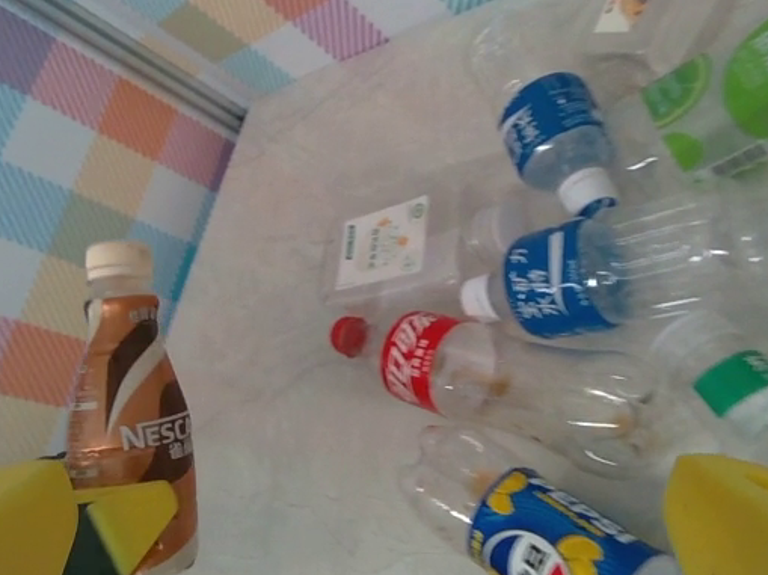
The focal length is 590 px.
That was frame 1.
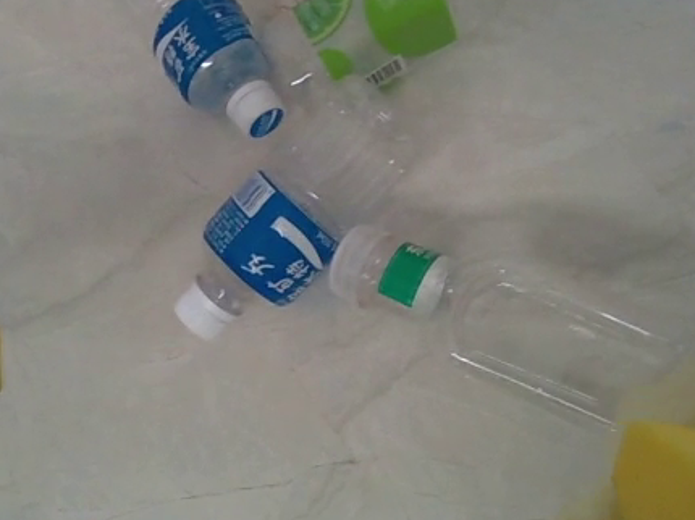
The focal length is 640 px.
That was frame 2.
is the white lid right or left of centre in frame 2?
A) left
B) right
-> A
